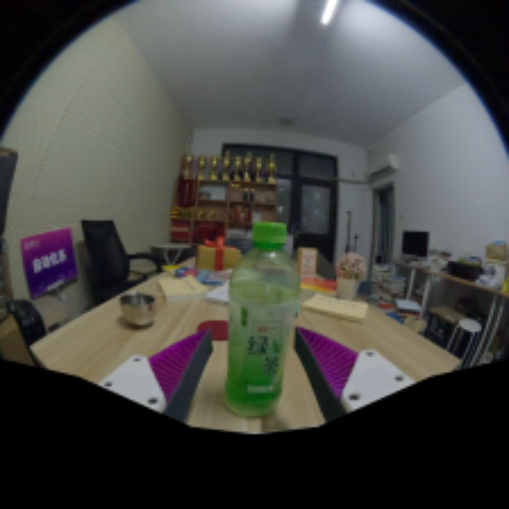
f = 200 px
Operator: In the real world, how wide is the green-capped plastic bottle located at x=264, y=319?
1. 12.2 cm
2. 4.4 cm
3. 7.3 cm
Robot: 2
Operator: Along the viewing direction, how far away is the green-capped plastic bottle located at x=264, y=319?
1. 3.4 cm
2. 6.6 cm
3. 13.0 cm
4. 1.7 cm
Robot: 3
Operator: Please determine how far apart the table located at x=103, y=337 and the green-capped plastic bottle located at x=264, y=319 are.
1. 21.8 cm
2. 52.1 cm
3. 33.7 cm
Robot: 3
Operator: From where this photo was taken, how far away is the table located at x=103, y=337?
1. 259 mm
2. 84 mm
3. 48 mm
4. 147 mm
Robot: 1
